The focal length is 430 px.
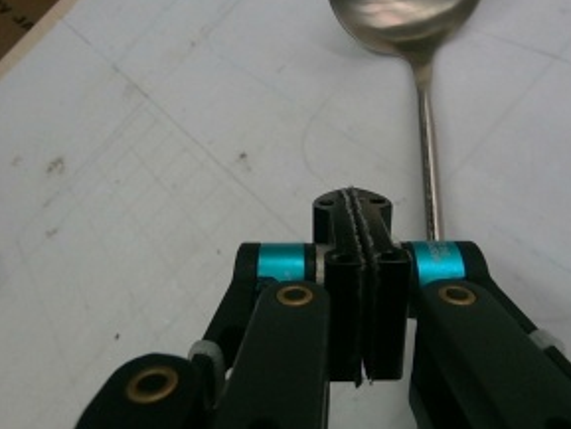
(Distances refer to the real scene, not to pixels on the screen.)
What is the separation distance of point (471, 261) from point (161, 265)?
0.562 feet

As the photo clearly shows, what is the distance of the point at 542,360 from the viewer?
0.180ft

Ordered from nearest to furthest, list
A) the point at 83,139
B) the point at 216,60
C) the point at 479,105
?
1. the point at 479,105
2. the point at 216,60
3. the point at 83,139

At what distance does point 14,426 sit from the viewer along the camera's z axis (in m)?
0.218

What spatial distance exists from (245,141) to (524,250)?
143 millimetres

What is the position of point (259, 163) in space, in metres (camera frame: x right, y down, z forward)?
(-0.013, -0.026, 0.218)

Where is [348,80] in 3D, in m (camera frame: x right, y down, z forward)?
(0.032, -0.068, 0.214)

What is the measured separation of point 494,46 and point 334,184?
94 millimetres

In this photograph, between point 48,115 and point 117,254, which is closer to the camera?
point 117,254

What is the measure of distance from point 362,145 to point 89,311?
16.3 centimetres

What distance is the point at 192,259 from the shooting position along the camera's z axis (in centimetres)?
21.0

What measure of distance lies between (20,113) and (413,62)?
0.321m

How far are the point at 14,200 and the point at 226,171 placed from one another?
0.584 ft

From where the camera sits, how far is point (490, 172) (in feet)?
0.531

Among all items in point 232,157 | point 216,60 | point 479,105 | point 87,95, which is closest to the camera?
point 479,105

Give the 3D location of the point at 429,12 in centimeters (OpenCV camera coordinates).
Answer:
(6.6, -9.2, 19.0)

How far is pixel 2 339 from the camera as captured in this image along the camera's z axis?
0.819ft

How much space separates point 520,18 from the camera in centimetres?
18.4

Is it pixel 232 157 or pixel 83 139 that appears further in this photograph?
pixel 83 139

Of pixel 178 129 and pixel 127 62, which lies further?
pixel 127 62

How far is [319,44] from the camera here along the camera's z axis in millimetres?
235

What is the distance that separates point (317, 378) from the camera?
0.174ft

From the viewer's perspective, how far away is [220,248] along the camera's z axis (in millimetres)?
206
